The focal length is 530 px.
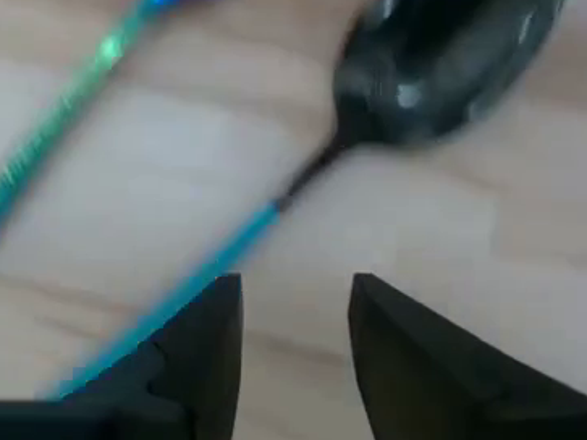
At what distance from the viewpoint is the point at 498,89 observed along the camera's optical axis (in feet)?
0.455

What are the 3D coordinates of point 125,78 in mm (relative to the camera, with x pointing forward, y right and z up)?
(152, -50, 42)

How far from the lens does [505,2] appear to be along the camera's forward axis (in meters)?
0.132

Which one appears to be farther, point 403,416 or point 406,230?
point 406,230

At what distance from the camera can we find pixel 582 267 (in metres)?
0.148

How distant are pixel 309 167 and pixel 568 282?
0.076 m

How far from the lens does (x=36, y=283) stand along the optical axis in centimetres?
14.9

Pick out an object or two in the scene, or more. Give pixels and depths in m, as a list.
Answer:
- spoon (434, 34): 0.133 m
- possibly iridescent fork (47, 141): 0.151 m

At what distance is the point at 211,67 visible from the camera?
0.152m

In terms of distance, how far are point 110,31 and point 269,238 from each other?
79 mm

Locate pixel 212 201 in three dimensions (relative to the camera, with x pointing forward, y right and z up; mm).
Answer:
(150, -24, 5)

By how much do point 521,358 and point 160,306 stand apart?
0.328ft

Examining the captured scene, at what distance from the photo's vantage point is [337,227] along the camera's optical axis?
149 mm

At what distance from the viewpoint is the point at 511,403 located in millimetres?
61

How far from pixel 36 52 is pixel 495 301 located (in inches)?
5.99

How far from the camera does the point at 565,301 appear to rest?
14.8cm

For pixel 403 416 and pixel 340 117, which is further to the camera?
pixel 340 117
